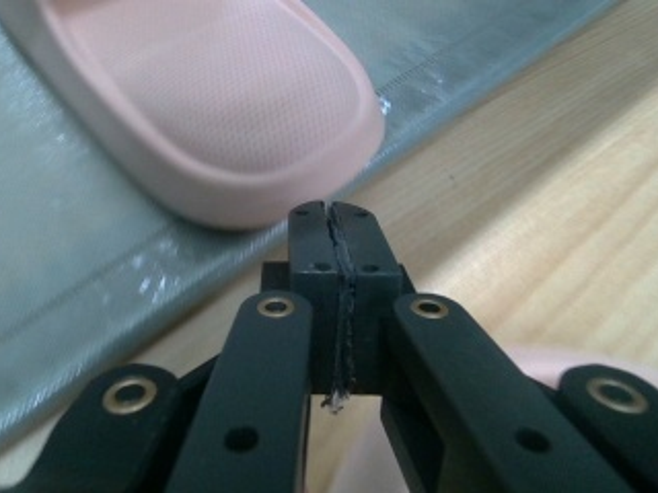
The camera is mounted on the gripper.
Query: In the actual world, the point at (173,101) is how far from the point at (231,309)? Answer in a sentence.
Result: As the crow flies, the point at (173,101) to the point at (231,309) is 69 millimeters.
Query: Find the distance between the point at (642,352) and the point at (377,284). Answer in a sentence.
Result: The point at (642,352) and the point at (377,284) are 123 millimeters apart.
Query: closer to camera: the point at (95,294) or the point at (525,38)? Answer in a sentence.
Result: Of the point at (525,38) and the point at (95,294), the one nearer the lens is the point at (95,294).
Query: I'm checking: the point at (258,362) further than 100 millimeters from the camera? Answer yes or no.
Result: no
